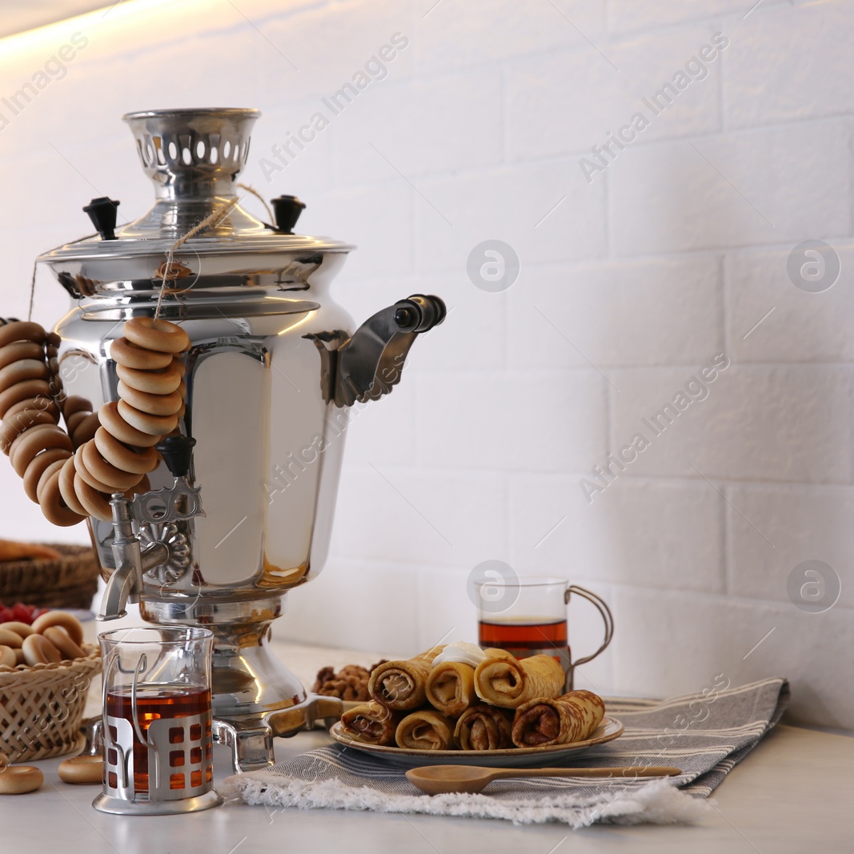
The depth of the striped linen towel at pixel (561, 799) is 1.33 m.
Of the two, the plate of rolled crepes at pixel (474, 711) and pixel (435, 210), the one nearest the camera is the plate of rolled crepes at pixel (474, 711).
The wooden spoon at pixel (487, 776) lies at roughly 1.36 m from the camera.
The 3D distance between pixel (753, 457) and the white ceramic plate at pixel (484, 755) comes to 0.39 m.
A straight line from the striped linen towel at pixel (561, 799) to the samovar lid at pixel (192, 194) would be 0.55 m long.
Between the white ceramic plate at pixel (484, 755) and pixel (7, 190), the lens is nearest to the white ceramic plate at pixel (484, 755).
